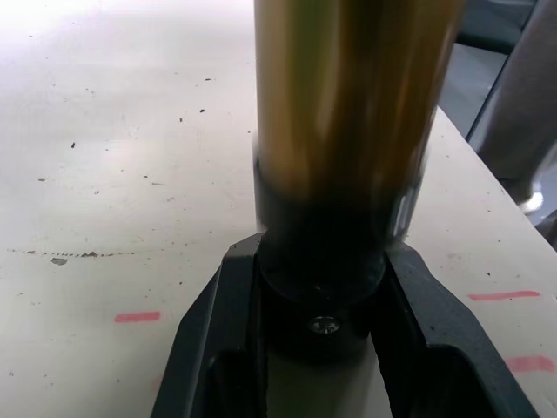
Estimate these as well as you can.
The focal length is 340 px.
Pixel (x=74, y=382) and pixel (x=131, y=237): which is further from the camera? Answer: pixel (x=131, y=237)
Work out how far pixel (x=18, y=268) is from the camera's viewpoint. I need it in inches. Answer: 3.9 inches
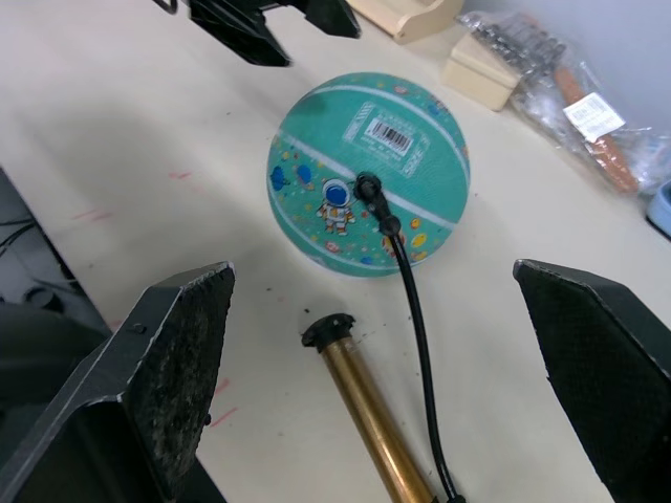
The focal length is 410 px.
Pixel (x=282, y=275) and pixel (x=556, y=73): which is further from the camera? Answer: pixel (x=556, y=73)
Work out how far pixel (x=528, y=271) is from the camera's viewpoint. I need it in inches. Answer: 3.7 inches
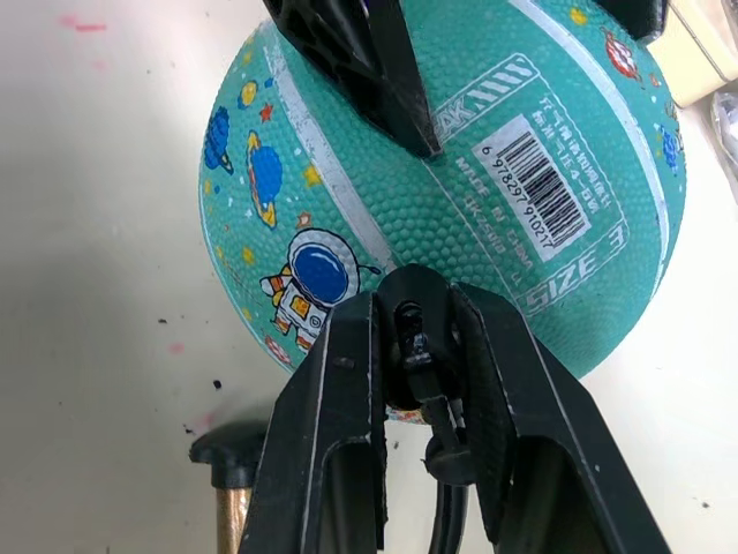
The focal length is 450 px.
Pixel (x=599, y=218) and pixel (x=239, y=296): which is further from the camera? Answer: pixel (x=239, y=296)
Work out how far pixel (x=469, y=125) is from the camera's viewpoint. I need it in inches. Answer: 3.9 inches
